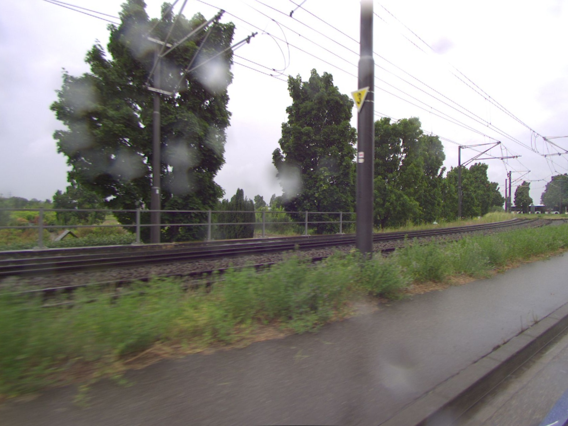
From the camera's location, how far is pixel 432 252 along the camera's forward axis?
6.30m

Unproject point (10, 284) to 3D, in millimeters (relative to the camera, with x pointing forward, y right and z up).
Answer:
(6144, -4579, -1150)

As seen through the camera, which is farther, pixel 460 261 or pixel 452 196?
pixel 452 196

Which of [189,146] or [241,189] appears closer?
[189,146]

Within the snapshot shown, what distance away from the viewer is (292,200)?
21.1 m

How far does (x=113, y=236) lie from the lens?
20608 mm

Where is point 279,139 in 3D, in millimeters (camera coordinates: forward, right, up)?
(22760, -282, 4567)

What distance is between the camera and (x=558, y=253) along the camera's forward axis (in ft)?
34.2

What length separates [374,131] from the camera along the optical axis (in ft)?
17.9

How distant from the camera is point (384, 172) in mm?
26827

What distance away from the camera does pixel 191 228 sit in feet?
47.4

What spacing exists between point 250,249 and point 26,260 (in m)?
5.95

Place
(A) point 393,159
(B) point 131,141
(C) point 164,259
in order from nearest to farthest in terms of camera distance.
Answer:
1. (C) point 164,259
2. (B) point 131,141
3. (A) point 393,159

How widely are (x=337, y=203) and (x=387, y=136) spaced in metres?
9.60

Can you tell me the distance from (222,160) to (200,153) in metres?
1.82

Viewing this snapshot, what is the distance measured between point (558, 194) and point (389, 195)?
2811 inches

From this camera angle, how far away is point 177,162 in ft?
44.3

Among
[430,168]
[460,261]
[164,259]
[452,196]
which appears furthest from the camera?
[452,196]

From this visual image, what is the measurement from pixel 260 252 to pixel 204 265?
2304 millimetres

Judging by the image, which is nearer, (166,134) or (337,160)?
(166,134)

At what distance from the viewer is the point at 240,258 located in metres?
9.03

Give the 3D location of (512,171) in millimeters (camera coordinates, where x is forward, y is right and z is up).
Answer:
(54529, 36377, 6373)

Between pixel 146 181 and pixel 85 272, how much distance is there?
7.29m
